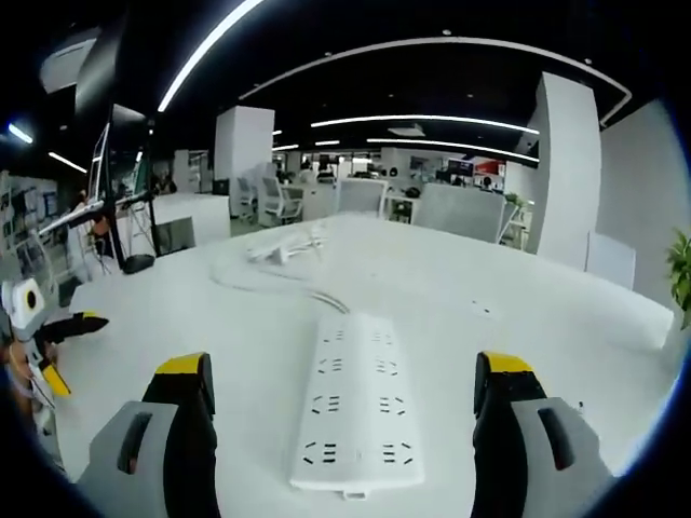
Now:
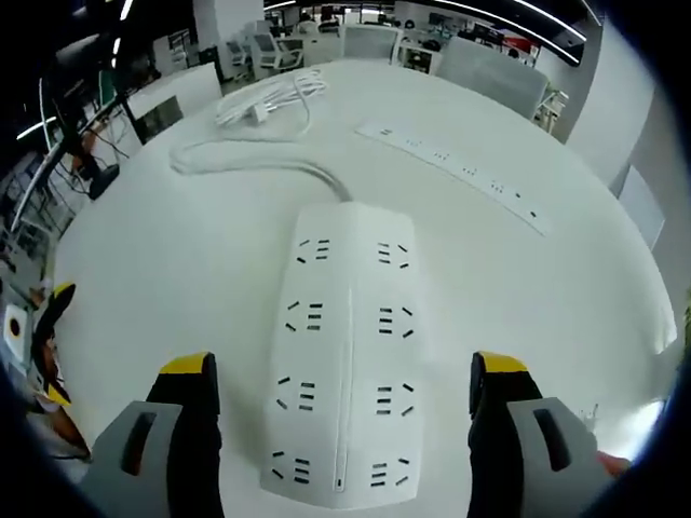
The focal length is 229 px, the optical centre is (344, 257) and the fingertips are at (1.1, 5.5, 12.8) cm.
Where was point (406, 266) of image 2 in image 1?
[391, 343]
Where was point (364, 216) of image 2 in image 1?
[364, 319]
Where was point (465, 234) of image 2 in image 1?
[432, 330]
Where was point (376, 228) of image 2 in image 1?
[372, 325]
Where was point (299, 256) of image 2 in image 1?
[325, 339]
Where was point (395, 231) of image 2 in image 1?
[383, 327]
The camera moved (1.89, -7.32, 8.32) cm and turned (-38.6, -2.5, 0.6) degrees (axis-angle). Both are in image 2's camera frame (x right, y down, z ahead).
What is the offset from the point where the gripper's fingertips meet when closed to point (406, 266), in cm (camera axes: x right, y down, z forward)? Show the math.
Match in image 1: (391, 343)
Lens distortion: too large to triangulate
Estimated depth ≈ 14.2 cm
Right of the camera ≈ 4.0 cm
Down from the camera ≈ 0.6 cm
From the fingertips = (right, down, depth) − fingertips = (4.0, 0.6, 14.2) − (1.1, 5.5, 12.8) = (2.9, -4.9, 1.4) cm
If I closed now, would that point be between the fingertips? no
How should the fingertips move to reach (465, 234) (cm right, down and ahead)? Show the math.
Match in image 1: (432, 330)
Lens distortion: too large to triangulate
Estimated depth ≈ 18.7 cm
Right of the camera ≈ 11.1 cm
Down from the camera ≈ -2.0 cm
From the fingertips = (right, down, depth) − fingertips = (11.1, -2.0, 18.7) − (1.1, 5.5, 12.8) = (10.0, -7.5, 5.9) cm
If I closed now, would that point be between the fingertips? no
